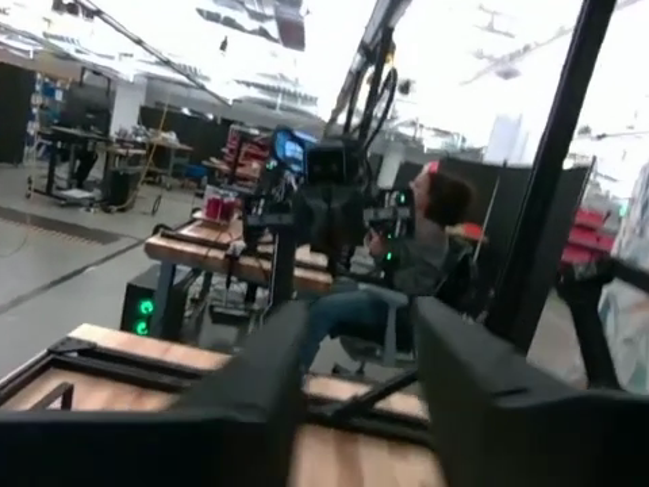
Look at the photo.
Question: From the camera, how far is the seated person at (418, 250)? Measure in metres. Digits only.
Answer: 2.11

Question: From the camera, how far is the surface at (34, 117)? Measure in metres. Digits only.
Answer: 5.11

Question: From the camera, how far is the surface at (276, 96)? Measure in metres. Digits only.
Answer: 5.22

